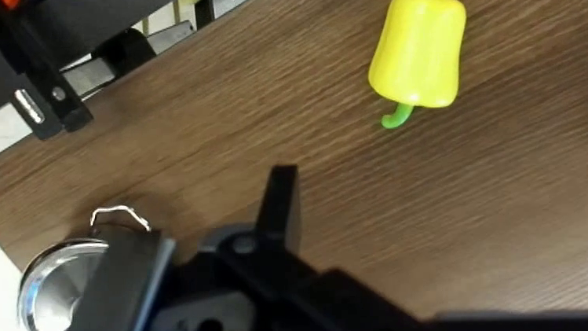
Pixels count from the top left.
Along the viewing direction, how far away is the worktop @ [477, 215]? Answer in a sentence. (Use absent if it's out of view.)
It's 35.3 cm away.
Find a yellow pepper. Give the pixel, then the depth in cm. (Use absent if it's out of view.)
[418, 51], 29.2 cm
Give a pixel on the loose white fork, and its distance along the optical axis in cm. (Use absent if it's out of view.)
absent
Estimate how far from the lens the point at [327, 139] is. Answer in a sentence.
That's 35.1 cm.
